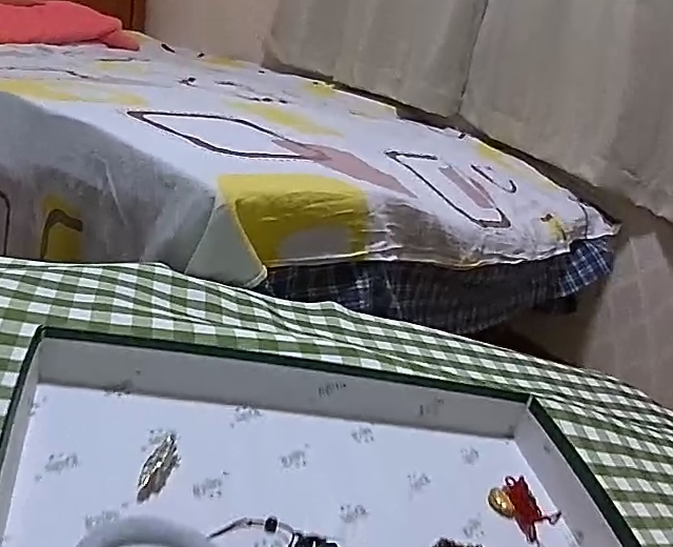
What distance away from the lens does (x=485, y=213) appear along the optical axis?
1.17 m

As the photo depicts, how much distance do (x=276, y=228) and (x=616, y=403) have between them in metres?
0.39

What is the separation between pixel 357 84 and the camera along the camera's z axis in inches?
80.64

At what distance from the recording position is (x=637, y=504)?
42.5 centimetres

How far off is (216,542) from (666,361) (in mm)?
1715

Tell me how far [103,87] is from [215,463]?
86.9 centimetres

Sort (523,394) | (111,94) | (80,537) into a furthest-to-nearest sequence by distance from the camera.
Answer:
(111,94) > (523,394) > (80,537)

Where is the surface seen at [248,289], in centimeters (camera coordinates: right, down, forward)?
(-8.1, 1.5, 60.1)

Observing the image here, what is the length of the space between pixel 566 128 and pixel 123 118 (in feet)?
4.28

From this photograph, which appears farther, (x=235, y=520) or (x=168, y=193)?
(x=168, y=193)

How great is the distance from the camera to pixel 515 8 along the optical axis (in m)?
1.75

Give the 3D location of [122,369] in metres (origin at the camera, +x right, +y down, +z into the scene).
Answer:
(-0.120, 0.053, 0.348)

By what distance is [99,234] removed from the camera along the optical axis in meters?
0.66

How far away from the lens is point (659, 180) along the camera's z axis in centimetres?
158.6

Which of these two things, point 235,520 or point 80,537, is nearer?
point 80,537

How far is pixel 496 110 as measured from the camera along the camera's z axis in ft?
6.02

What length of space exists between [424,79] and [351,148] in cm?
97.1

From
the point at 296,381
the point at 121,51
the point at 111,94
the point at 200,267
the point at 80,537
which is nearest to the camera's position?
the point at 80,537

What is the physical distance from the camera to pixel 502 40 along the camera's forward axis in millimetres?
1796

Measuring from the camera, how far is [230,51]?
2.49 metres

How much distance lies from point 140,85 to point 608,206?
1.27 meters

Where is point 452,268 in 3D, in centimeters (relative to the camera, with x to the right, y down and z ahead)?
(17.6, -1.1, 97.2)

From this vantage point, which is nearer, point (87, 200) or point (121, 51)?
point (87, 200)
